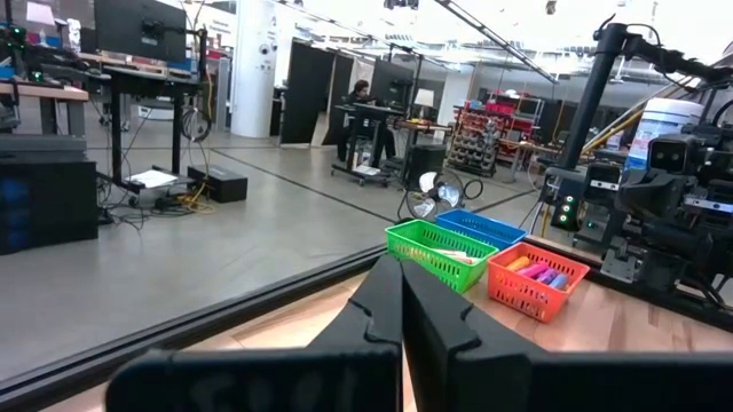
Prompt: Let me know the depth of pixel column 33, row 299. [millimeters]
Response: ~1151 millimeters

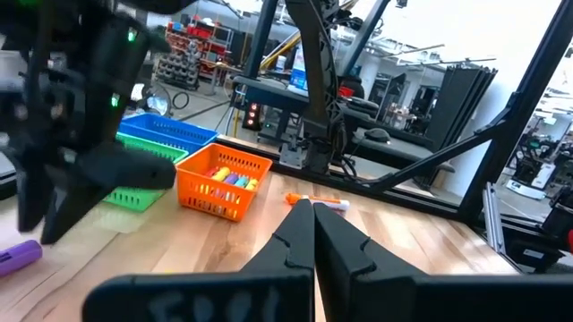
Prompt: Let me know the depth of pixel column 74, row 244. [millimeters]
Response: ~276 millimeters

